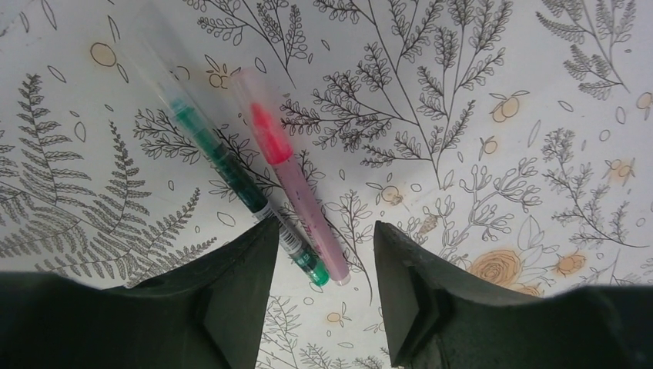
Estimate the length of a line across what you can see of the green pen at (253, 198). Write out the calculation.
True size ≈ 13.8 cm
Endpoints: (135, 45), (320, 285)
Size in pixels = √((320 - 135)² + (285 - 45)²) = 303 px
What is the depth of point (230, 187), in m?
0.154
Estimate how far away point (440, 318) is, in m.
0.063
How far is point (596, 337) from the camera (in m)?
0.032
